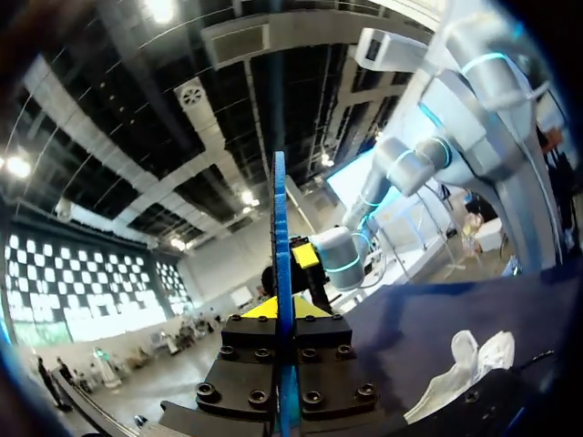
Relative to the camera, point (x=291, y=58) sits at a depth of 3.6 m.
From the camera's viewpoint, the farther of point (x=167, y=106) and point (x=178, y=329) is point (x=178, y=329).
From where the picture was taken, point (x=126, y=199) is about 4.2 m away.
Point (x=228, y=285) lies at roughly 7.5 m from the camera.
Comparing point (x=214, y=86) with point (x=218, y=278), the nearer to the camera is point (x=214, y=86).
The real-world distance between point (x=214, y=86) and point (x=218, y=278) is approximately 7.1 m.
